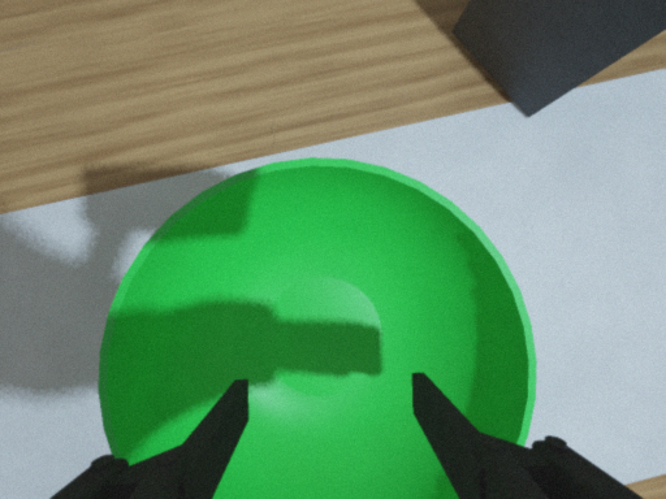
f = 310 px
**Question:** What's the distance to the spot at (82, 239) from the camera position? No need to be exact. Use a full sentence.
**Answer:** The z-distance from the camera to the spot at (82, 239) is 16 centimetres.

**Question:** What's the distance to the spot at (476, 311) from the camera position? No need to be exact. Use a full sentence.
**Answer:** The z-distance from the camera to the spot at (476, 311) is 14 centimetres.

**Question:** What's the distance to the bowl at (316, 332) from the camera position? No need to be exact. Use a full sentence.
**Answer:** The z-distance from the camera to the bowl at (316, 332) is 16 centimetres.

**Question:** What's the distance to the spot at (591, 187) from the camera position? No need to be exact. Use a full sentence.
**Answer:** The z-distance from the camera to the spot at (591, 187) is 17 centimetres.

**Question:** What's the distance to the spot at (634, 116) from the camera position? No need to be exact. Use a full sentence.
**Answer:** The z-distance from the camera to the spot at (634, 116) is 17 centimetres.

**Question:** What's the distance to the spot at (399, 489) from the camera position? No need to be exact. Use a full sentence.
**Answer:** The z-distance from the camera to the spot at (399, 489) is 14 centimetres.

